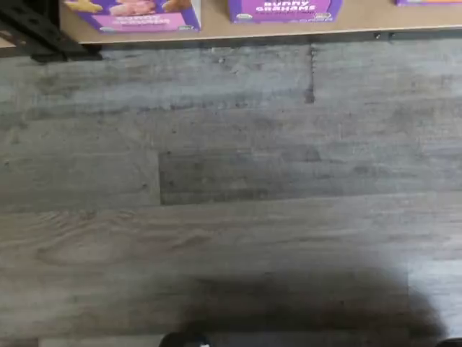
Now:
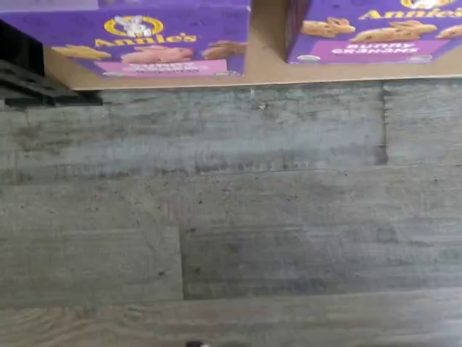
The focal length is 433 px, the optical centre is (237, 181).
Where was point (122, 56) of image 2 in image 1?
[110, 9]
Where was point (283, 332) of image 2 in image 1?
[235, 229]
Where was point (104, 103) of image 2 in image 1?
[104, 58]
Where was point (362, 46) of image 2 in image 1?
[274, 4]
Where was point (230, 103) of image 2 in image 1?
[196, 57]
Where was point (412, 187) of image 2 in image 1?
[332, 120]
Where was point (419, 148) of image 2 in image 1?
[337, 90]
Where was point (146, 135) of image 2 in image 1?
[134, 82]
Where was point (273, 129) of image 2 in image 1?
[228, 77]
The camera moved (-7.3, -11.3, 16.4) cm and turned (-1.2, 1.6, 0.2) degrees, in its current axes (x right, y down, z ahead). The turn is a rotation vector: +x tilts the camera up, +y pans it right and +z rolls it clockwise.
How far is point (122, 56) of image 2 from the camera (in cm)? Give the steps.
In image 1: (110, 9)
Lens distortion: small
Without the rotation = (110, 9) rotated by (1.2, -1.6, -0.2) degrees = (95, -3)
Parallax in y = -3 − 56 = -59 px
Pixels from centre = -3 − 181 = -184 px
Depth = (focal length × move down − pixels from centre × move ahead) ÷ parallax = (433 × (-11.3) − (-184) × 16.4) ÷ (-59) = (-4892.9 − (-3017.6)) ÷ (-59) = -1875.3 ÷ (-59) = 31.8 cm
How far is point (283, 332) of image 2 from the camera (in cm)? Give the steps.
In image 1: (235, 229)
Lens distortion: small
Without the rotation = (235, 229) rotated by (1.2, -1.6, -0.2) degrees = (223, 220)
Parallax in y = 220 − 332 = -112 px
Pixels from centre = 220 − 181 = 39 px
Depth = (focal length × move down − pixels from centre × move ahead) ÷ parallax = (433 × (-11.3) − 39 × 16.4) ÷ (-112) = (-4892.9 − 639.6) ÷ (-112) = -5532.5 ÷ (-112) = 49.4 cm
